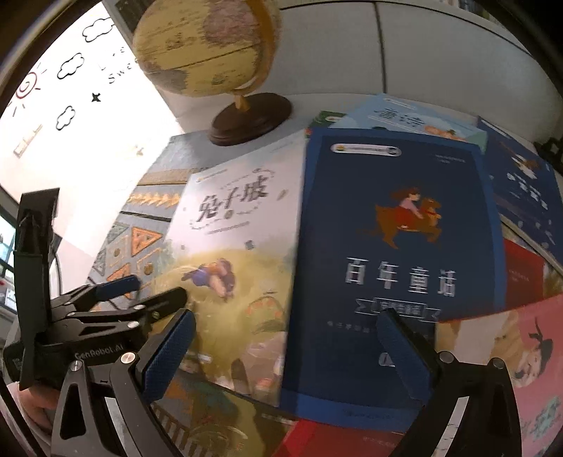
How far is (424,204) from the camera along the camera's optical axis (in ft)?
0.442

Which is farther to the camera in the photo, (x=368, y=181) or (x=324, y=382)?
(x=368, y=181)

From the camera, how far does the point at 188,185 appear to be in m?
0.275

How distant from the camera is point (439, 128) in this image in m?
0.184

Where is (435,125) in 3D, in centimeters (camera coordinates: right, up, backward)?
(19.0, 15.4, -18.8)

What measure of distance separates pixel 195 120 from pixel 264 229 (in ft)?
1.323

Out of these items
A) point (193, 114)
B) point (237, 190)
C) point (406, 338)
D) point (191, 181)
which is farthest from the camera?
point (193, 114)

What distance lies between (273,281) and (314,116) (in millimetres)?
255

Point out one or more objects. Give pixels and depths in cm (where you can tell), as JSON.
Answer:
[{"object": "rider-on-horse cover", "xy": [398, 253], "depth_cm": 12.9}, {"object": "pink-covered book", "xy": [528, 355]}, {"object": "red-covered book", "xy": [524, 274]}, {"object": "light blue book", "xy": [415, 120], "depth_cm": 19.9}]

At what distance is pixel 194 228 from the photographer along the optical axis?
0.224 meters

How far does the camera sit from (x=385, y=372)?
0.343 feet

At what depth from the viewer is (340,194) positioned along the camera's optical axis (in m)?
0.160

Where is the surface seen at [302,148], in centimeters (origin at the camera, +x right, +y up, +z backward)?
(1.9, 9.7, -19.5)

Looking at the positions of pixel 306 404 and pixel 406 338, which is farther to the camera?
pixel 306 404

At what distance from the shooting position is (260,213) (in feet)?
0.608

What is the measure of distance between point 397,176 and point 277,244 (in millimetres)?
111

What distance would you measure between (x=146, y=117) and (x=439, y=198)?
0.884 meters

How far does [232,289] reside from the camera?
16.6 cm
